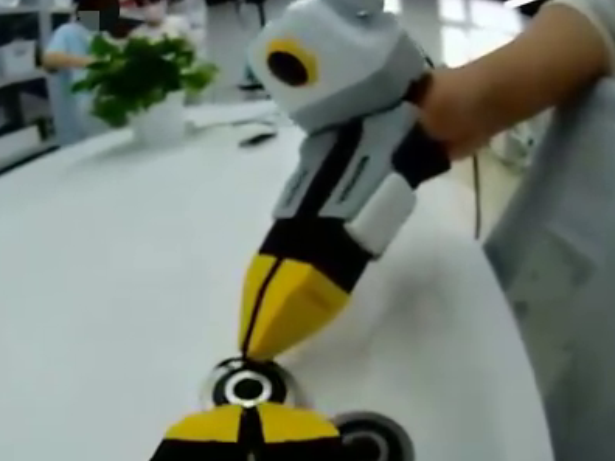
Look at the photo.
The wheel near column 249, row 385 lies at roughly 0.13 meters from the camera.
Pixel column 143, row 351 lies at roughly 0.16 meters from the camera.
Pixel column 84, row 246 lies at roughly 0.27 meters from the camera.
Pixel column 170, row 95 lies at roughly 0.69 meters from the camera.
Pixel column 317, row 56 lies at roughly 0.14 meters from the camera.
